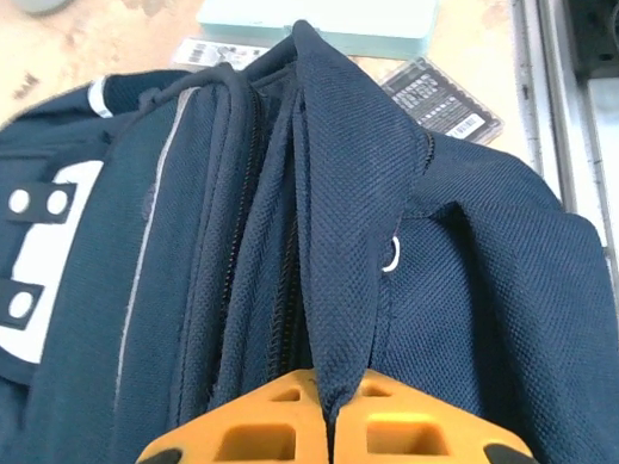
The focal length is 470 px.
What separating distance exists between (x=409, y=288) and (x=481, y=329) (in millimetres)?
19

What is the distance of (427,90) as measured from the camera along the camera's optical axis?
332 mm

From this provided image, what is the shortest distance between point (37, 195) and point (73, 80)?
8.10 inches

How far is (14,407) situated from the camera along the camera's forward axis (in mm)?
239

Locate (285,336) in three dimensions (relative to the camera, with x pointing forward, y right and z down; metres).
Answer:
(0.105, -0.005, 0.023)

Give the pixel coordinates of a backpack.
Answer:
(484,296)

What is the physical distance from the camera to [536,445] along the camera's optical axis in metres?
0.09

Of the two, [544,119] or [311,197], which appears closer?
[311,197]

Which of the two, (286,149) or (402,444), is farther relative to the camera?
(286,149)

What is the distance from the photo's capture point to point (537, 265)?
0.10 metres

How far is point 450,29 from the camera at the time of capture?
1.188 ft

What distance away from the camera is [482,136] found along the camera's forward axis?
0.31m

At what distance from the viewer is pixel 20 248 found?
0.27m

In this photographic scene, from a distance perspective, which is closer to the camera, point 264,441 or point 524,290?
point 264,441

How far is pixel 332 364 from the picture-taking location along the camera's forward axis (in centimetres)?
7.9

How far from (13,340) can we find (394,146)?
24.1 cm

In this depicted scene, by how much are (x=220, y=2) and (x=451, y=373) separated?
38.2 cm

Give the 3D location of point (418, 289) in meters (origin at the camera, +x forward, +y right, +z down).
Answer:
(0.111, 0.026, 0.014)
